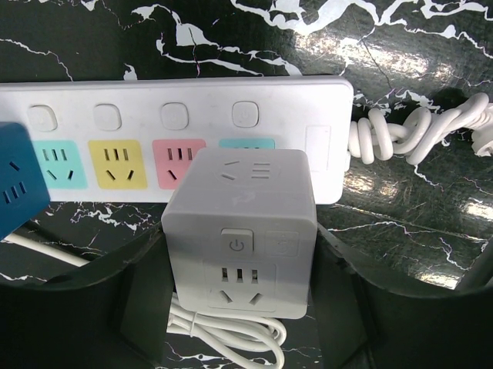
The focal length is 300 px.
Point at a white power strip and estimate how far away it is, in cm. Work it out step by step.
Position in the image: (115, 141)
Edges: (31, 139), (347, 139)
Size in pixels = 347 − 31 = 316 px
True size ≈ 19.8 cm
Distance = focal length × true size ÷ size in pixels = 300 × 19.8 ÷ 316 = 18.8 cm
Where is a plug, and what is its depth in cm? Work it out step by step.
Position in the image: (25, 196)
Edges: (25, 128), (25, 221)
Size in pixels = 221 − 128 = 93 px
True size ≈ 5.8 cm
Distance = focal length × true size ÷ size in pixels = 300 × 5.8 ÷ 93 = 18.7 cm
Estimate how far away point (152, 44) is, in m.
0.19
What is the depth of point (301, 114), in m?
0.17
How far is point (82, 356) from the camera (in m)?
0.06
